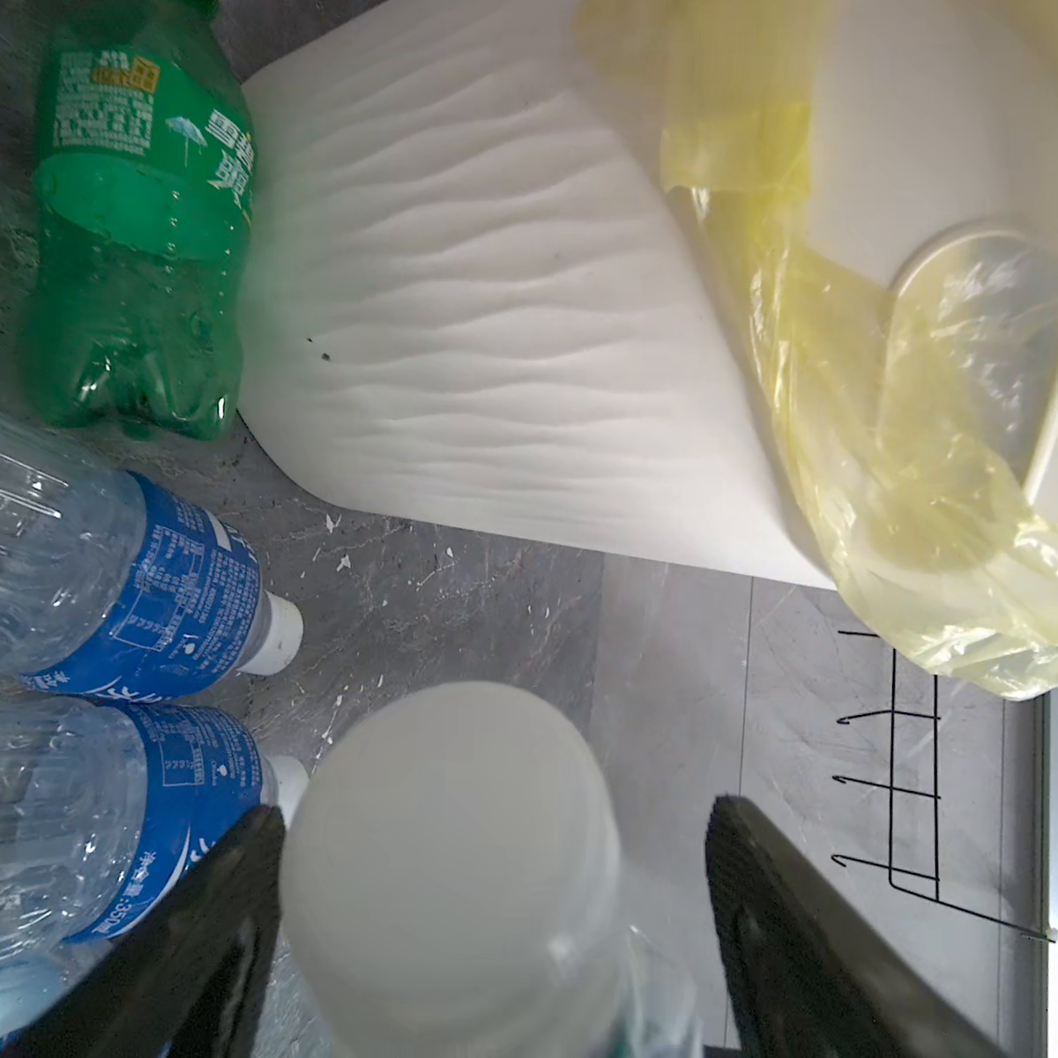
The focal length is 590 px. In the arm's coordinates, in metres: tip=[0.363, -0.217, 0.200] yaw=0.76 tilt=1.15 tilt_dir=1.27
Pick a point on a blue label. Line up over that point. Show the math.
Blue label: pixel (169, 641)
Spot straight below the gripper: (19, 705)
Offset right in the picture ≈ 0.029 m
Offset up in the picture ≈ 0.013 m
Picture right, in the arm's axes = (cos(yaw), sin(yaw)) = (cos(0.76), sin(0.76)) = (0.725, 0.689)
Picture up, in the arm's axes = (-sin(yaw), cos(yaw)) = (-0.689, 0.725)
Move = offset right × picture right + offset up × picture up = 0.029 × (0.725, 0.689) + 0.013 × (-0.689, 0.725) = (0.012, 0.029) m
Target = tip + move = (0.363, -0.217) + (0.012, 0.029) = (0.375, -0.188) m
Length of the move = √(0.012² + 0.029²) = 0.031 m
Lined up before moving (within 0.02 m)? 0.031 ≥ 0.02, so no
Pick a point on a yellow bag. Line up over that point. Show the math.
Yellow bag: pixel (998, 592)
Spot straight below the gripper: (19, 705)
Offset right in the picture ≈ 0.085 m
Offset up in the picture ≈ 0.031 m
Picture right, in the arm's axes = (cos(yaw), sin(yaw)) = (cos(0.76), sin(0.76)) = (0.725, 0.689)
Picture up, in the arm's axes = (-sin(yaw), cos(yaw)) = (-0.689, 0.725)
Move = offset right × picture right + offset up × picture up = 0.085 × (0.725, 0.689) + 0.031 × (-0.689, 0.725) = (0.040, 0.081) m
Target = tip + move = (0.363, -0.217) + (0.040, 0.081) = (0.403, -0.136) m
Length of the move = √(0.040² + 0.081²) = 0.090 m
Lined up before moving (within 0.02 m)? 0.090 ≥ 0.02, so no
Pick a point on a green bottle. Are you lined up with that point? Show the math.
Green bottle: pixel (145, 134)
Spot straight below the gripper: (19, 705)
Offset right in the picture ≈ 0.022 m
Offset up in the picture ≈ 0.150 m
Picture right, in the arm's axes = (cos(yaw), sin(yaw)) = (cos(0.76), sin(0.76)) = (0.725, 0.689)
Picture up, in the arm's axes = (-sin(yaw), cos(yaw)) = (-0.689, 0.725)
Move = offset right × picture right + offset up × picture up = 0.022 × (0.725, 0.689) + 0.150 × (-0.689, 0.725) = (-0.087, 0.124) m
Target = tip + move = (0.363, -0.217) + (-0.087, 0.124) = (0.276, -0.093) m
Length of the move = √((-0.087)² + 0.124²) = 0.151 m
Lined up (within 0.02 m)? 0.151 ≥ 0.02, so no
